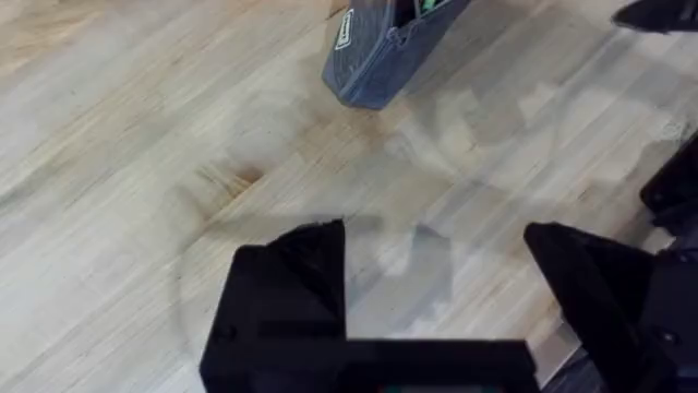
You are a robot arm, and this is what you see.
Operator: In this picture, how far from the camera is the surface at column 15, row 190 (cm)? Tell me briefly.
Robot: It's roughly 37.0 centimetres from the lens.
Operator: How far does the surface at column 432, row 87 lie from the point of view of this shot (cm)? Tell me briefly.
Robot: Looks like 44.3 centimetres.
Operator: need distance the surface at column 542, row 218 to the surface at column 687, row 238
[cm] Tell me briefly.
Robot: Roughly 18.3 centimetres in a straight line.
Operator: Which one is more in the foreground, the surface at column 687, row 238 or the surface at column 177, row 199? Tell me briefly.
Robot: Should be the surface at column 177, row 199.
Operator: Which is closer to where the photo was taken from, the surface at column 59, row 81 or the surface at column 524, row 24? Tell me briefly.
Robot: It's the surface at column 59, row 81.
Operator: The surface at column 15, row 190 and the surface at column 432, row 87: distance (cm)? Tell me briefly.
Robot: Best guess: 42.7 centimetres.
Operator: What's the length of the vector from the surface at column 59, row 81 to the surface at column 177, row 199 (cm)? Tell me briefly.
Robot: Somewhere around 16.2 centimetres.
